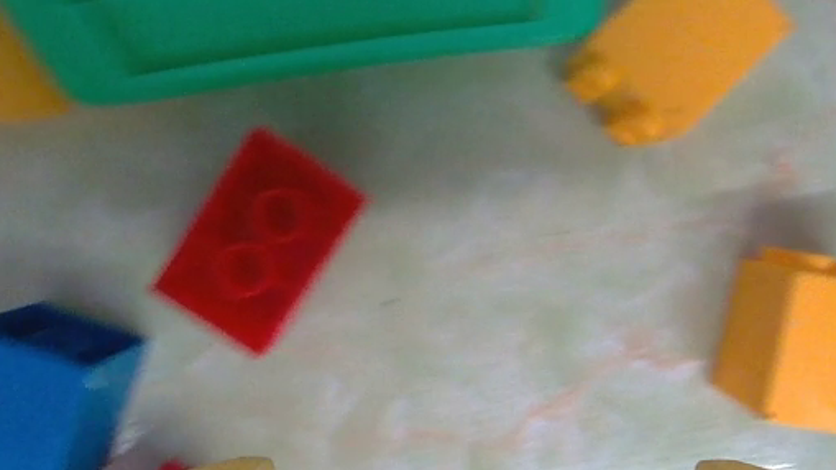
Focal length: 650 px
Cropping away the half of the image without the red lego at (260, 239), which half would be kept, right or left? Left
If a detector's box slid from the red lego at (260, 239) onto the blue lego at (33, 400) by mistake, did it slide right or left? Left
